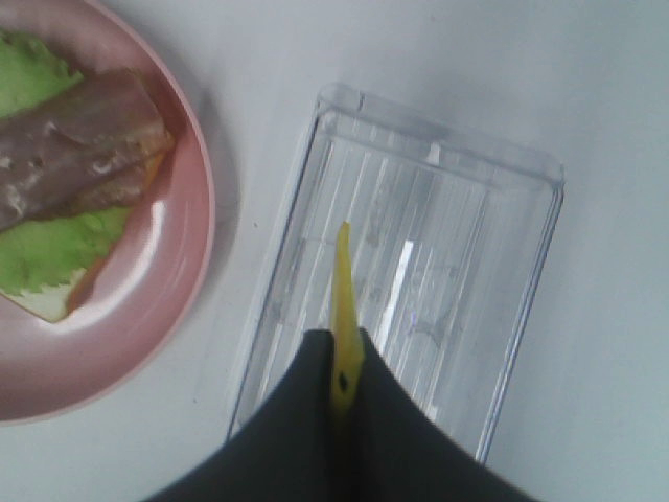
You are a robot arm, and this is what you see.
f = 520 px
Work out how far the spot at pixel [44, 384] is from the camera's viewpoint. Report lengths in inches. 10.7
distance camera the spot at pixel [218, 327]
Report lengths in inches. 11.6
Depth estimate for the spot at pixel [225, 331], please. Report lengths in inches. 11.6
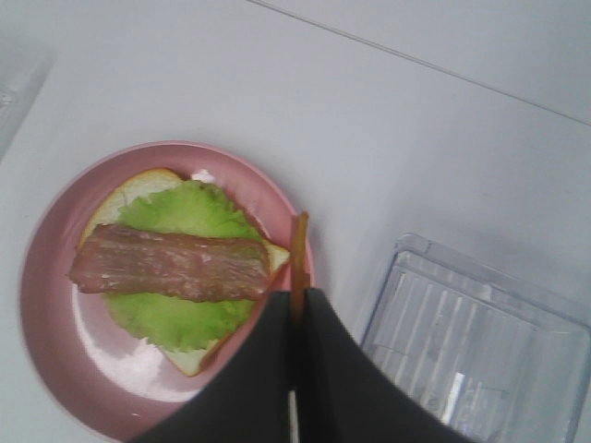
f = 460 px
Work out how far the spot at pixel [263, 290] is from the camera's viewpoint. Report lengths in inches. 12.3
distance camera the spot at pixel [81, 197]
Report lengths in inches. 13.5
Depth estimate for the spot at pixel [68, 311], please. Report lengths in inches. 13.3
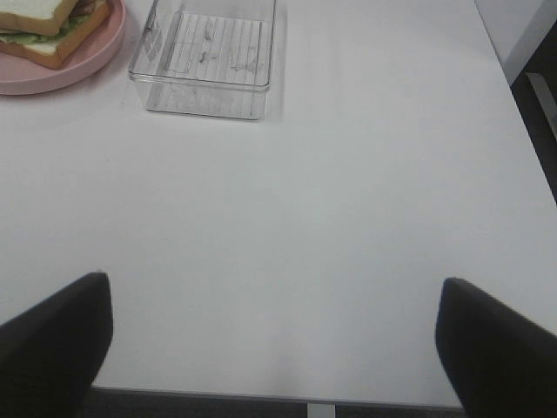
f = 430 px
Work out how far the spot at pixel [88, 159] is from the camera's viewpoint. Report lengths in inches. 15.7
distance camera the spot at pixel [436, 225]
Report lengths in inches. 15.4
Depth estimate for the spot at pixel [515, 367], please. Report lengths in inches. 3.5
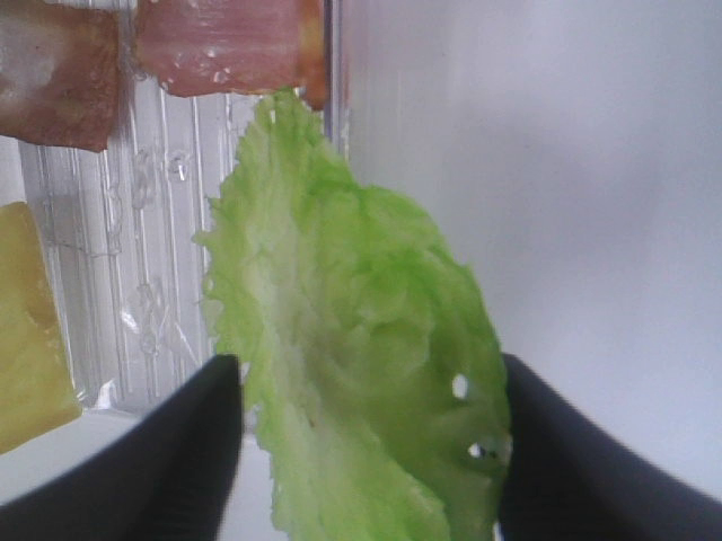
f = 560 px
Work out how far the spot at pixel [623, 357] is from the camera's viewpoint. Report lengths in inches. 6.3
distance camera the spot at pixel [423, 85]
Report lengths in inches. 6.1
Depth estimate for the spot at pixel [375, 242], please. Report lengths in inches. 4.1
